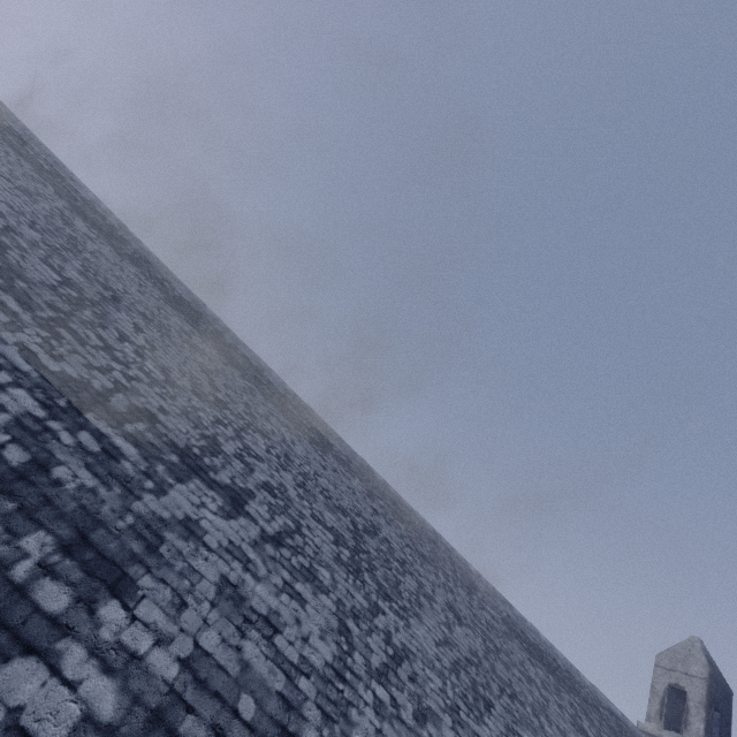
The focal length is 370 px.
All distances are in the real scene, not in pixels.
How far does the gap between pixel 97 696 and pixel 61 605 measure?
817 mm

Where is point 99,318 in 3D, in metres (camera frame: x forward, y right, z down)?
(7.01, -5.11, -0.95)

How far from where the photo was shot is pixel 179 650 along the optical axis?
3.71 m

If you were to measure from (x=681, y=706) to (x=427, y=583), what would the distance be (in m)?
12.0

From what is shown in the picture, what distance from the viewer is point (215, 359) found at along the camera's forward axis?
937 centimetres

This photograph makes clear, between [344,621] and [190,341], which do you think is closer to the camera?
[344,621]

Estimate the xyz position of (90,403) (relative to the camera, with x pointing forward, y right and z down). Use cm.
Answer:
(524, -395, 50)

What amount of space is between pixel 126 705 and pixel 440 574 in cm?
778

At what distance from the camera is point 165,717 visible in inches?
128

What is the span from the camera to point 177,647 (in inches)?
146

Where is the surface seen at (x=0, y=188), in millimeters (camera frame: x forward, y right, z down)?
(7812, -7800, -3821)

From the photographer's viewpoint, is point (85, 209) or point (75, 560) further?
point (85, 209)

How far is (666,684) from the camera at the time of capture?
41.3 ft

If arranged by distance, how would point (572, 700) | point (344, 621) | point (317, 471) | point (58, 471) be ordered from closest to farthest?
point (58, 471)
point (344, 621)
point (317, 471)
point (572, 700)

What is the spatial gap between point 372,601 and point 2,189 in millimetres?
11244

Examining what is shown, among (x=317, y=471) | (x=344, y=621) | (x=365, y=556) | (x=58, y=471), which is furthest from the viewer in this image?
(x=317, y=471)

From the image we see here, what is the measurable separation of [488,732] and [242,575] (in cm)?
512

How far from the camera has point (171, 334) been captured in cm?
862

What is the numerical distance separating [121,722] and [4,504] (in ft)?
7.30

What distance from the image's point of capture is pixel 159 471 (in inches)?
205

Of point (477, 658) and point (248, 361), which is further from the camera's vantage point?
point (248, 361)

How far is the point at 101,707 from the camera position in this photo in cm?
300

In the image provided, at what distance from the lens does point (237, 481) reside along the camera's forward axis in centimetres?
630
